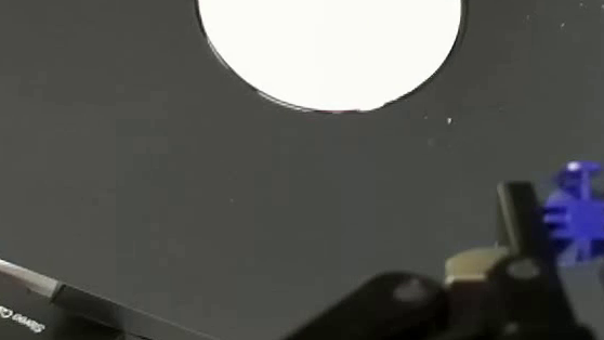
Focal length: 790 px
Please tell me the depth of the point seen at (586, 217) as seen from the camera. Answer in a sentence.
It's about 5.8 in away.

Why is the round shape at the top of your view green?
It isn't green; it's white.

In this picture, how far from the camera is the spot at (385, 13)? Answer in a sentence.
The camera is 10.8 in from the spot at (385, 13).

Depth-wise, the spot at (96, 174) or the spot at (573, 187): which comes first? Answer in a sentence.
I'd say the spot at (573, 187).

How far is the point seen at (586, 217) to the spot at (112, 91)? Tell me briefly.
~12.8 in

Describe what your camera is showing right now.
A dark grey surface with a bright white round shape at the top, black gripper parts and a blue plastic piece at the lower right, and part of a device with white lettering at the lower left.

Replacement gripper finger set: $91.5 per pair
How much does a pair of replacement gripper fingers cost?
$91.5

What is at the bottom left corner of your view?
Part of a device with white lettering

